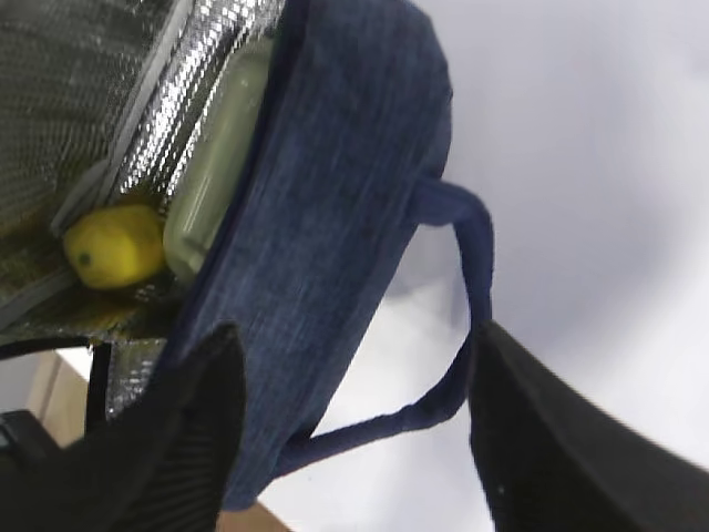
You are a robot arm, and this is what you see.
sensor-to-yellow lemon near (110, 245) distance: 28.4 centimeters
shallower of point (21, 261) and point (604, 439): point (604, 439)
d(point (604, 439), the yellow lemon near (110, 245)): 26.6 centimeters
